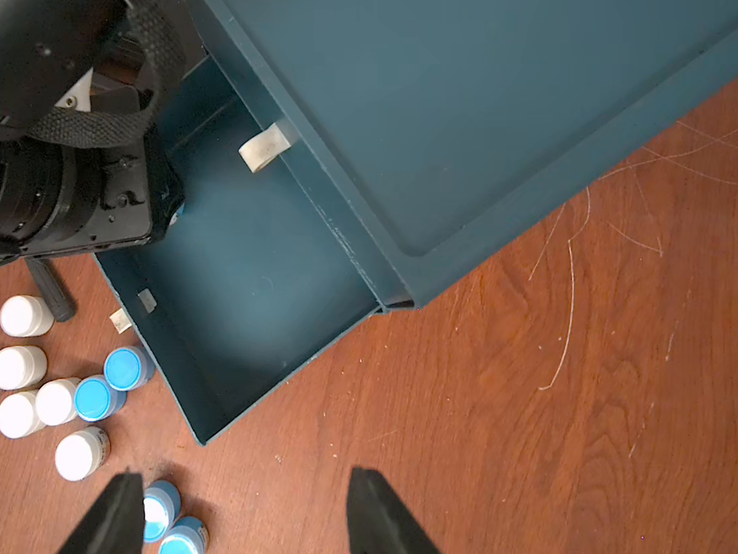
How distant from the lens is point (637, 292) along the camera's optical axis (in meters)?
0.423

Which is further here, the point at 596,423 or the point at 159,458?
the point at 596,423

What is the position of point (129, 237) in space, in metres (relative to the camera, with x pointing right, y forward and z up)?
(-0.122, 0.208, 0.018)

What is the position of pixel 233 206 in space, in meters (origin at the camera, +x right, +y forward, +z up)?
(-0.104, 0.326, 0.050)

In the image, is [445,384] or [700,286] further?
[700,286]

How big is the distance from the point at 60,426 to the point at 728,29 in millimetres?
476

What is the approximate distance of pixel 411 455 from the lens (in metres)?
0.389

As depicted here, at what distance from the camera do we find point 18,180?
0.480ft

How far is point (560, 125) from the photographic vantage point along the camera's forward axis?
7.46 inches

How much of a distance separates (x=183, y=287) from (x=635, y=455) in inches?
14.25

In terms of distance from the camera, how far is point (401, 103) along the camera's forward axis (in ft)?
0.603

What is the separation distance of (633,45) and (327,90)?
4.53 inches

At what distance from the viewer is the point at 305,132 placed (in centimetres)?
17.3

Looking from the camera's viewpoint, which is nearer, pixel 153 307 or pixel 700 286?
pixel 153 307

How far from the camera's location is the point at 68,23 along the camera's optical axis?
100mm

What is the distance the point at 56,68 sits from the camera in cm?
10.8

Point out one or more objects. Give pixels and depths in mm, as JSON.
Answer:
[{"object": "open teal drawer", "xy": [252, 267], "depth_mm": 324}]

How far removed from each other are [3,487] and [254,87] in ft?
1.305
